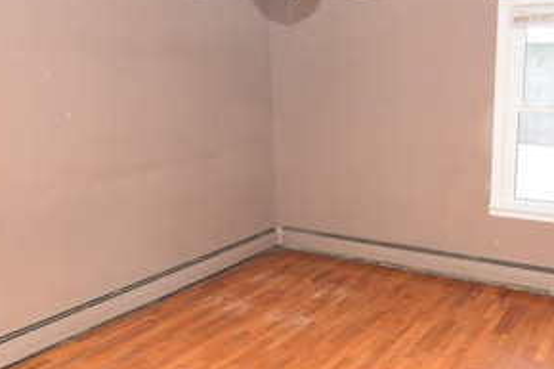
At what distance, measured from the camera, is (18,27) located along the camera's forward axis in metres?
3.40

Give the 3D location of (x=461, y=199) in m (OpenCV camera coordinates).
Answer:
(1.40, 0.12, 4.38)

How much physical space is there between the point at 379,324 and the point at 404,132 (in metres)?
1.55

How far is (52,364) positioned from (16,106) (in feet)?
4.72

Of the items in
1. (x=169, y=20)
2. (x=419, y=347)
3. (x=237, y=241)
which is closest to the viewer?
(x=419, y=347)

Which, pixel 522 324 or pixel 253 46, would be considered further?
pixel 253 46

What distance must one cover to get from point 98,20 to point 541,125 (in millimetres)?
2976

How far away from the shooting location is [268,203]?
5.31 meters

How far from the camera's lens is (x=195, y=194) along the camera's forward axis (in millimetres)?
4561

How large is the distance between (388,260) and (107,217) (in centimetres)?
222

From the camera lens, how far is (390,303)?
13.5ft

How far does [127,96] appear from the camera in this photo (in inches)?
157

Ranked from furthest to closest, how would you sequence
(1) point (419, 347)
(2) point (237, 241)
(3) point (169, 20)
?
(2) point (237, 241) → (3) point (169, 20) → (1) point (419, 347)

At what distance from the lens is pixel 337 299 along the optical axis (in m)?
4.23

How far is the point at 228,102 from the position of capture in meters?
4.76

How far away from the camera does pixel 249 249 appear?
5142 mm

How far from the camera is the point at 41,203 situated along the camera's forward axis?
3.59 m

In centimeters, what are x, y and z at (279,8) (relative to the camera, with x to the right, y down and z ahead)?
(5, -144, 501)

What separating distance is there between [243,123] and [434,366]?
99.9 inches

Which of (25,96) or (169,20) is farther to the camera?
(169,20)

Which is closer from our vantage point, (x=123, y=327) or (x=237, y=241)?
(x=123, y=327)

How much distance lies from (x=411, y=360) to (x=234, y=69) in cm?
262

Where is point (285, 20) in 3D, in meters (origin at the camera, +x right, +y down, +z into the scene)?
(0.09, -1.35, 5.00)
